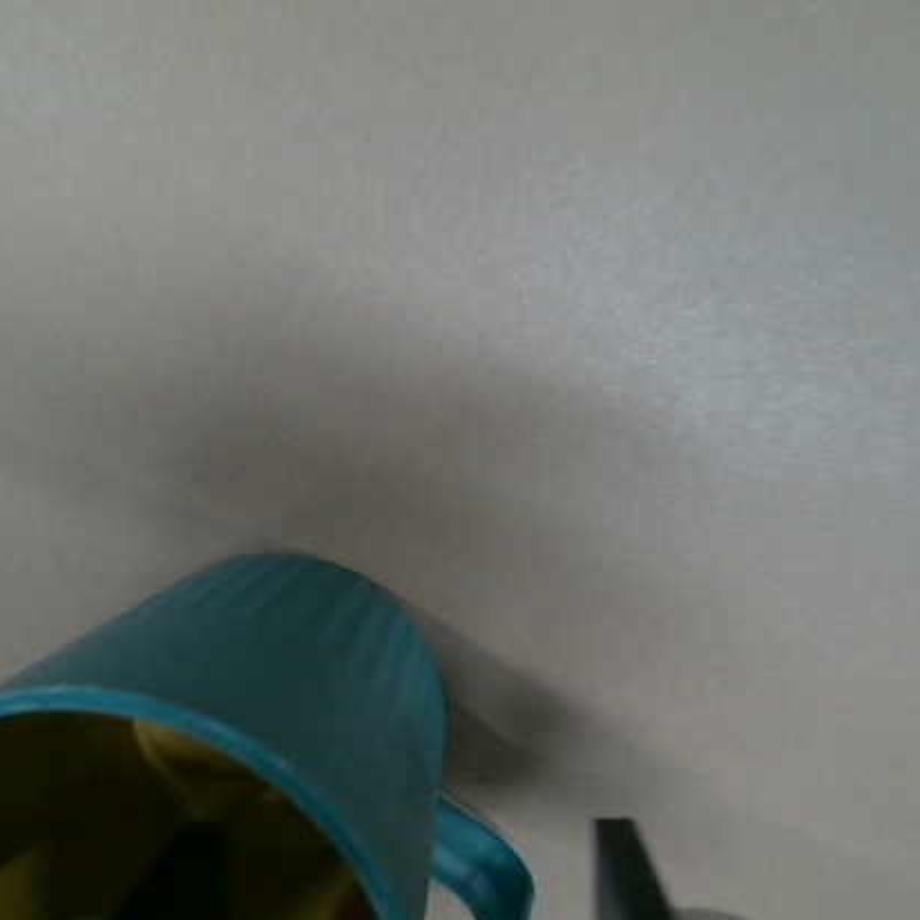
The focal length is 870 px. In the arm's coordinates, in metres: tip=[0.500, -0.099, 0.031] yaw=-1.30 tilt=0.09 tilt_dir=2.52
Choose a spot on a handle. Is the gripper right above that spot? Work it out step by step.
Handle: at (472, 865)
Going straight down, the gripper lands at: (425, 781)
Offset right in the picture ≈ 0.010 m
Offset up in the picture ≈ -0.015 m
Picture right, in the arm's axes = (cos(yaw), sin(yaw)) = (cos(-1.30), sin(-1.30)) = (0.267, -0.964)
Picture up, in the arm's axes = (-sin(yaw), cos(yaw)) = (0.964, 0.267)
Move = offset right × picture right + offset up × picture up = 0.010 × (0.267, -0.964) + (-0.015) × (0.964, 0.267) = (-0.012, -0.014) m
Goal = tip + move = (0.500, -0.099) + (-0.012, -0.014) = (0.488, -0.113) m
Length of the move = √((-0.012)² + (-0.014)²) = 0.018 m
Lined up (within 0.02 m)? 0.018 < 0.02, so yes
